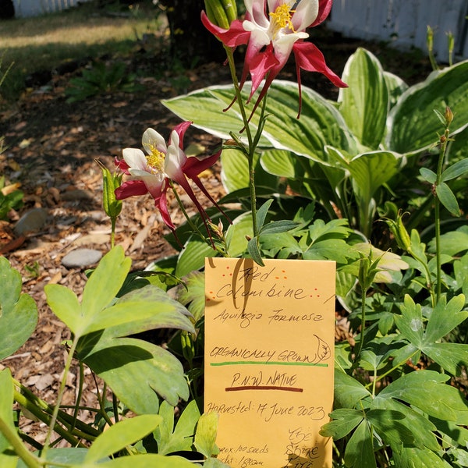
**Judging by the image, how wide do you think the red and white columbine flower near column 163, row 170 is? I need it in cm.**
Close to 5.2 centimetres.

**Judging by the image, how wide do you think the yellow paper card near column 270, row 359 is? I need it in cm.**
Close to 7.0 centimetres.

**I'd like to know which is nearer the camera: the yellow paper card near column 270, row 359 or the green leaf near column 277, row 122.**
The yellow paper card is closer.

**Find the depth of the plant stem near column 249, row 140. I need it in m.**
0.394 metres, roughly.

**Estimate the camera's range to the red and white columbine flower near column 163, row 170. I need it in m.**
I'd estimate 0.395 metres.

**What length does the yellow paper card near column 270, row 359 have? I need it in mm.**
Estimated 116 millimetres.

